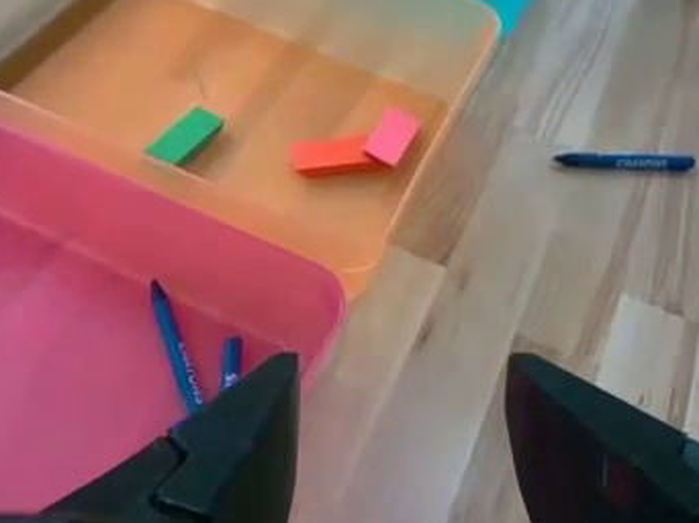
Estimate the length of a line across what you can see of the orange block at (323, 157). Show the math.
Physical size ≈ 4.0 cm
Edge pixels: (291, 161), (362, 153)
Size in the image = √((362 - 291)² + (161 - 153)²) = 71 px
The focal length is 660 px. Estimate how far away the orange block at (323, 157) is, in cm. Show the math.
Depth = focal length · physical size / size in the image = 660 · 4.0 / 71 = 37.2 cm
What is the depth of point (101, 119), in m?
0.373
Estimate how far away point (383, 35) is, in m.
0.402
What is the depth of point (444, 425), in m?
0.298
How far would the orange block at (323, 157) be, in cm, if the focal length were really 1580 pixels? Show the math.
Depth = focal length · physical size / size in the image = 1580 · 4.0 / 71 = 89.0 cm
